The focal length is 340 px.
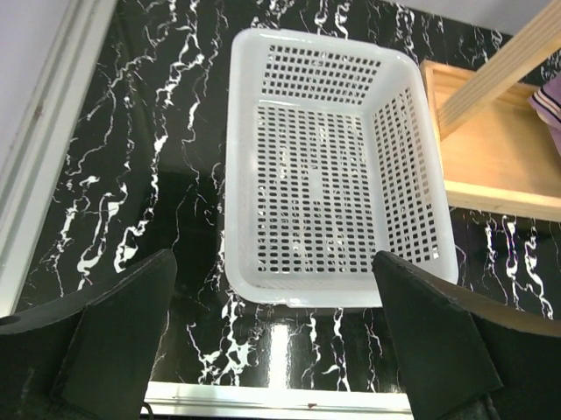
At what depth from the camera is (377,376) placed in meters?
0.434

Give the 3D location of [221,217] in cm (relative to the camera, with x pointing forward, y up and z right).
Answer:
(45.9, -0.6, -8.1)

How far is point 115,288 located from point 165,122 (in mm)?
435

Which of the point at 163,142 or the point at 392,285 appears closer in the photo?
the point at 392,285

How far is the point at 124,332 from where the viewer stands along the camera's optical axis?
9.7 centimetres

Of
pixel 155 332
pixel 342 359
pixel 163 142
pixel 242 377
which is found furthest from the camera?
pixel 163 142

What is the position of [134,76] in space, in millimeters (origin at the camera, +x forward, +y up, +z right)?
(500, 202, -217)

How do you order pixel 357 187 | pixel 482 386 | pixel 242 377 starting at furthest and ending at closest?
pixel 357 187 → pixel 242 377 → pixel 482 386

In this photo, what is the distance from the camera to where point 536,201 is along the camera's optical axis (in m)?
0.519

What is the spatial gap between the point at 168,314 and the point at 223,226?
128mm

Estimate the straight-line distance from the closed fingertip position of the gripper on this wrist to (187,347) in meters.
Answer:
0.306

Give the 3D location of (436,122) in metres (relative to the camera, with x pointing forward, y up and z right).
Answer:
(0.523, 0.139, 0.239)

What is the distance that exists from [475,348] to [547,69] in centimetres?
88.8

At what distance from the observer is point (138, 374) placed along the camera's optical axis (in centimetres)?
10.8

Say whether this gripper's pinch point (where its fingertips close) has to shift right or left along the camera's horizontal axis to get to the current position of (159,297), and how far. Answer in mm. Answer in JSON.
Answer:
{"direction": "left", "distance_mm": 43}

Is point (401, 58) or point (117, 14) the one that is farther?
point (117, 14)

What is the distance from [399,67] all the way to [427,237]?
0.810 ft

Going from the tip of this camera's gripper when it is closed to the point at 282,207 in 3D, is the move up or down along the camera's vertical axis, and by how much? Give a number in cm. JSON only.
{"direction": "up", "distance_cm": 2.7}

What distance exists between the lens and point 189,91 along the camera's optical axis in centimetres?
51.2

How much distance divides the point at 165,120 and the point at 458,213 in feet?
1.548

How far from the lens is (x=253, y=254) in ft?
1.463

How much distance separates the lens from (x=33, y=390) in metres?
0.063

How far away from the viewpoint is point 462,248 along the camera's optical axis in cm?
52.4

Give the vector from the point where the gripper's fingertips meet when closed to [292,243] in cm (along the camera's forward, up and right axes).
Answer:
(31.3, -2.2, 1.6)

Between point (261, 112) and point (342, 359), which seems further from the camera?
point (261, 112)

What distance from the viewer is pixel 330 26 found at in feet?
2.029

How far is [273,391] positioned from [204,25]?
21.90 inches
